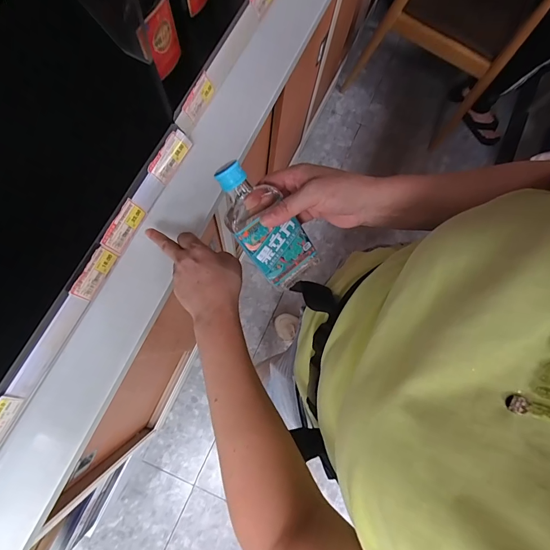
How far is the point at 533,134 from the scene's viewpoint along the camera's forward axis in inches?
64.14

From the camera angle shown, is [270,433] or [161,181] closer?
[270,433]

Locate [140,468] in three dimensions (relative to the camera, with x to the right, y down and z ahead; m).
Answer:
(-0.471, 0.677, 1.153)

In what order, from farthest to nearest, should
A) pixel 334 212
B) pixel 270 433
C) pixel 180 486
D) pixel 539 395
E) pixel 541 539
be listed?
pixel 180 486 > pixel 334 212 > pixel 270 433 > pixel 539 395 > pixel 541 539

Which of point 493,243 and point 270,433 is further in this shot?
point 270,433

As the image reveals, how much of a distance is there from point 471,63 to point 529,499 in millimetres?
1422

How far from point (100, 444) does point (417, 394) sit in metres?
0.721

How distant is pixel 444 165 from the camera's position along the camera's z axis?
4.909 feet

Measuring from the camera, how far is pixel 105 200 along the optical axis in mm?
526

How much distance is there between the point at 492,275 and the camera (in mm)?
185

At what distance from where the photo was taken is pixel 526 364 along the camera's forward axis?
16.0 centimetres

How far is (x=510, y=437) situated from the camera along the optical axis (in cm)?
14.8

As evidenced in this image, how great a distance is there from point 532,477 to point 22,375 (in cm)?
49.6

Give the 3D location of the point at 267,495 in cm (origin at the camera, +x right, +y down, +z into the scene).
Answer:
(-0.6, 16.8, 25.1)

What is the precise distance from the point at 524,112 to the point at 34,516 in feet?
6.902

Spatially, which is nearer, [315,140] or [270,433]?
[270,433]

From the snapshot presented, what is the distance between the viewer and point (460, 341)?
179 mm

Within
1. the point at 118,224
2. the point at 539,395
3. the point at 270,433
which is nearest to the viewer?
the point at 539,395

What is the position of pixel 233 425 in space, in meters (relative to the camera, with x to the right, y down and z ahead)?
(-0.037, 0.131, 0.286)

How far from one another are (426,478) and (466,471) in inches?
0.71

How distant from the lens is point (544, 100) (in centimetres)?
145.7

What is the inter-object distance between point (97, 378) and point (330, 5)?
884 millimetres

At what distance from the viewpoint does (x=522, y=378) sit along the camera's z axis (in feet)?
0.521
